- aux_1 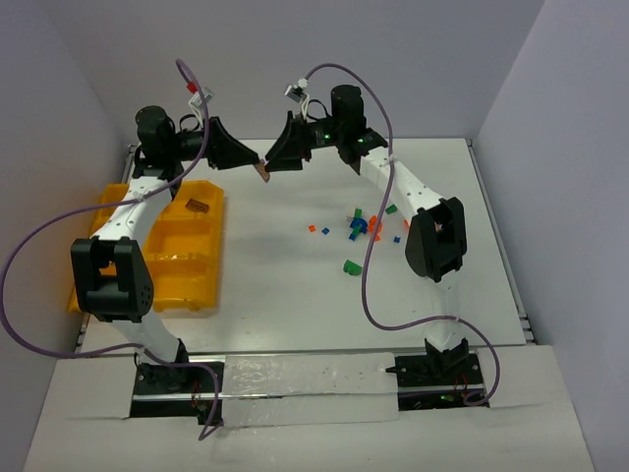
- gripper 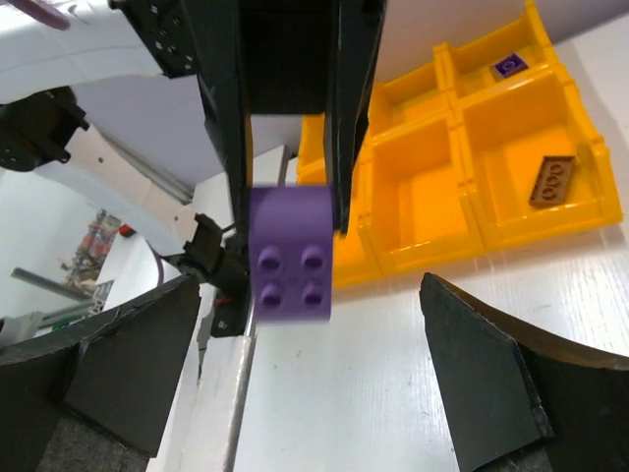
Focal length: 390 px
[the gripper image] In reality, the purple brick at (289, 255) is 3.0 centimeters wide.
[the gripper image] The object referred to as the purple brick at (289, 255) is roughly 5.4 centimeters long.
